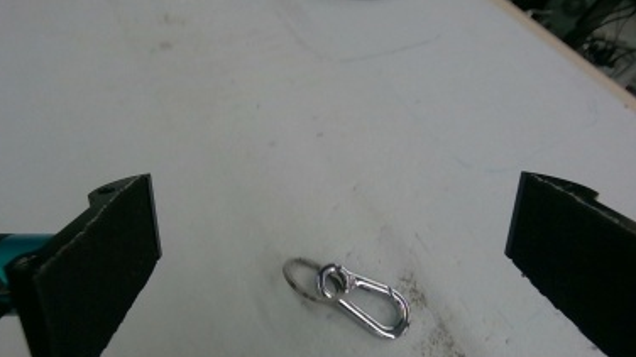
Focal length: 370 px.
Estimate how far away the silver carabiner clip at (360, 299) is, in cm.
17.3
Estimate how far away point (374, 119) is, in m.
0.25
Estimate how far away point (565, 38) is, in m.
1.43
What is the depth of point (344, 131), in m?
0.24
